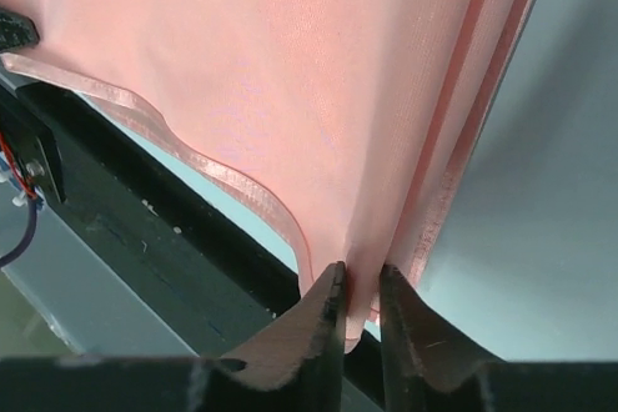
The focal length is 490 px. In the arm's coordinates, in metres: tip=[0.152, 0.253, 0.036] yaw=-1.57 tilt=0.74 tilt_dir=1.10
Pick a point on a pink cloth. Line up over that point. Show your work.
Pink cloth: at (315, 56)
Going straight down, the gripper lands at: (369, 265)
Error right in the picture ≈ -0.033 m
Error up in the picture ≈ 0.055 m
Picture right, in the arm's axes = (cos(yaw), sin(yaw)) = (cos(-1.57), sin(-1.57)) = (0.001, -1.000)
Picture up, in the arm's axes = (-sin(yaw), cos(yaw)) = (1.000, 0.001)
Move = error right × picture right + error up × picture up = -0.033 × (0.001, -1.000) + 0.055 × (1.000, 0.001) = (0.055, 0.033) m
Goal = tip + move = (0.152, 0.253) + (0.055, 0.033) = (0.207, 0.286) m
Length of the move = √(0.055² + 0.033²) = 0.064 m
Lined up before the move (within 0.02 m)? 0.064 ≥ 0.02, so no
